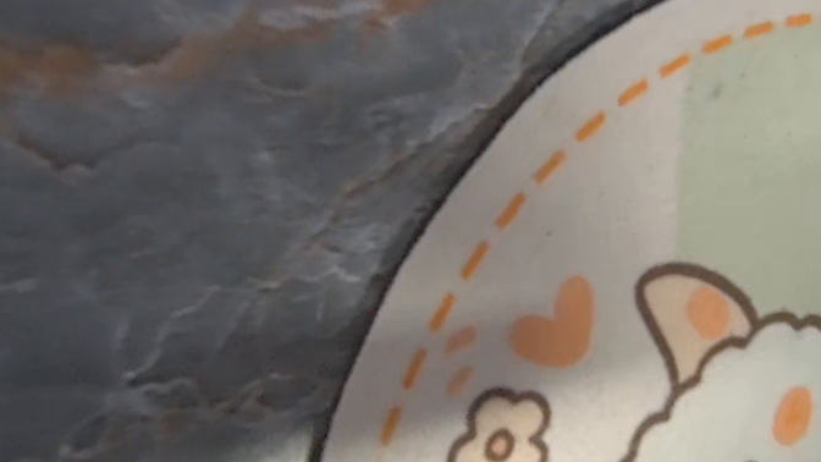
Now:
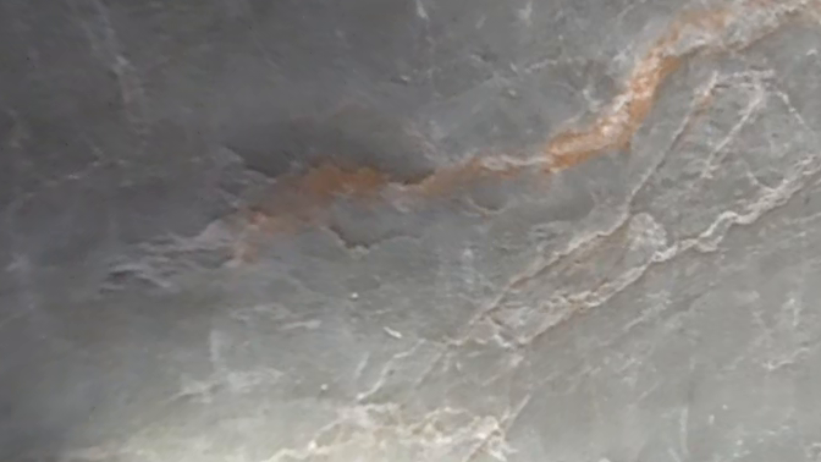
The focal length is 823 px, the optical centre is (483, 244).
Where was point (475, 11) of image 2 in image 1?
out of view
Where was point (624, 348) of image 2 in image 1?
[541, 263]
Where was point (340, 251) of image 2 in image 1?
[45, 175]
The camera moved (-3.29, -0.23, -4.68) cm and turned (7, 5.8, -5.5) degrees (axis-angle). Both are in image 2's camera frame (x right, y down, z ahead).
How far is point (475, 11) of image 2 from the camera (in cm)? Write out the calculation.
Same point in image 1: out of view, so can't triangulate
Depth ~ 13.5 cm
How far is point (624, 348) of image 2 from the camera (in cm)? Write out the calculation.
Same point in image 1: (541, 263)
Lens distortion: small
Without the rotation = (541, 263) rotated by (-7, -5.8, 5.5) degrees = (451, 366)
Parallax in x = 451 - 624 = -173 px
Pixels from centre = 451 - 483 = -32 px
Depth = (focal length * move right - pixels from centre * move ahead) / parallax = (823 * (-3.29) - (-32) * (-4.68)) / (-173) = (-2707.67 - 149.76) / (-173) = -2857.43 / (-173) = 16.5 cm
